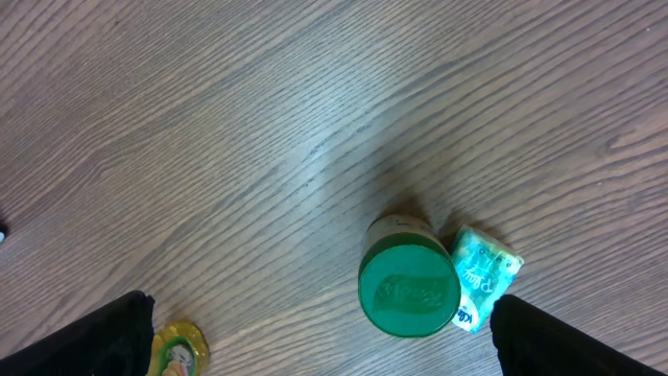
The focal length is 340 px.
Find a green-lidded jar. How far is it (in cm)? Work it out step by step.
Pixel: (409, 280)
Endpoints: (359, 276), (456, 276)
Size in pixels = 456 - 359 = 97 px
Real size: about 6.0 cm
Distance = focal length * real size / size in pixels = 340 * 6.0 / 97 = 21.0 cm
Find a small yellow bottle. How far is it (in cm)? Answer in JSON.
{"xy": [180, 350], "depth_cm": 31.2}
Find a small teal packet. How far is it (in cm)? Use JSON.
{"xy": [487, 264], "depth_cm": 26.3}
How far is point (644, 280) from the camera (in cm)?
27.6
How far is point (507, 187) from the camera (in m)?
0.278
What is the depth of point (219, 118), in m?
0.299
